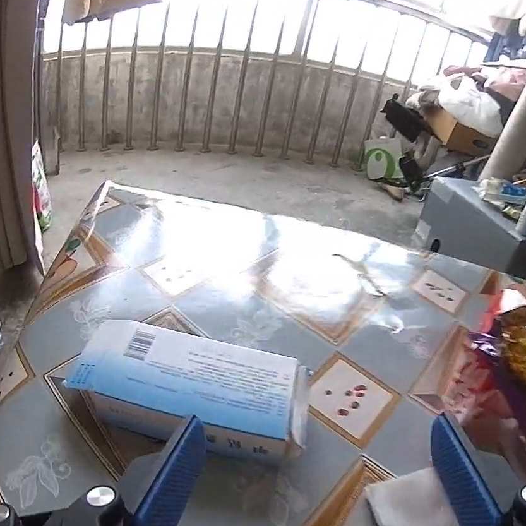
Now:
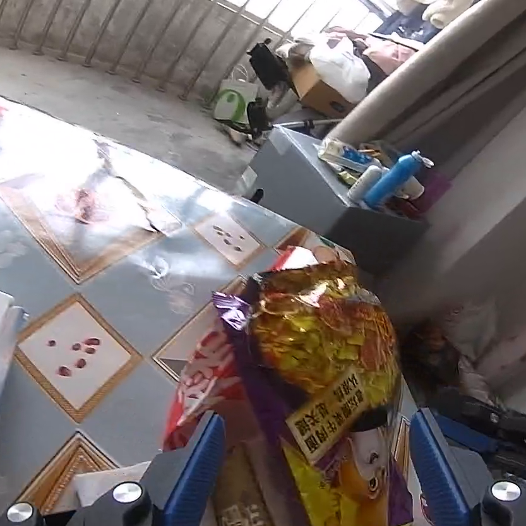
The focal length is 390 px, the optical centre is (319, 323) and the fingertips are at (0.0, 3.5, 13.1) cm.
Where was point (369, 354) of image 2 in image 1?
out of view
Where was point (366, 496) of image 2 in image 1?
out of view
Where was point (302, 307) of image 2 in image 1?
out of view
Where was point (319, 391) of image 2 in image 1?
out of view
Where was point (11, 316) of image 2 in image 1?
[301, 374]
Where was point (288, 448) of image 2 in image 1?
out of view
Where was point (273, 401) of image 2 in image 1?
[523, 402]
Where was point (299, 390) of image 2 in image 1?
out of view
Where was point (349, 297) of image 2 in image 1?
out of view
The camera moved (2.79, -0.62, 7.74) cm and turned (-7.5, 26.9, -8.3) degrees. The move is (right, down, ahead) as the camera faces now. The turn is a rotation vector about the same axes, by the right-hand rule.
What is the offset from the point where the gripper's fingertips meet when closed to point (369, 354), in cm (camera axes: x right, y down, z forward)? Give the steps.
Same point in image 1: out of view, so can't triangulate
Depth by eye: about 21.2 cm
Right of the camera = (x - centre x) * depth / focal length = (369 - 319) * 21.2 / 390 = 2.7 cm
Down from the camera = (y - centre y) * depth / focal length = (354 - 323) * 21.2 / 390 = 1.7 cm
Offset = (right, down, depth) - fingertips = (2.7, 1.7, 21.2) - (0.0, 3.5, 13.1) = (2.7, -1.8, 8.1) cm
Between the fingers? no
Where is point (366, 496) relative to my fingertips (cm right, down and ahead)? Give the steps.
Same point in image 1: out of view, so can't triangulate
Depth by eye: about 18.2 cm
Right of the camera: about 2.4 cm
Down from the camera: about 8.8 cm
Offset = (right, down, depth) - fingertips = (2.4, 8.8, 18.2) - (0.0, 3.5, 13.1) = (2.4, 5.3, 5.1) cm
Between the fingers? no
